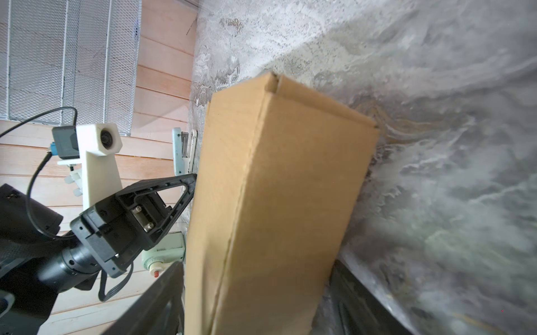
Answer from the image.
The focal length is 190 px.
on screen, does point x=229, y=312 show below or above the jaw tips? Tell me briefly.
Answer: Point x=229, y=312 appears below the jaw tips in the frame.
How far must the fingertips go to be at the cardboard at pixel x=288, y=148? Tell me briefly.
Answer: Measured from the fingertips, the cardboard at pixel x=288, y=148 is 6.5 cm away.
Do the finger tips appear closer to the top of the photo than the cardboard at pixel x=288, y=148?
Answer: No.
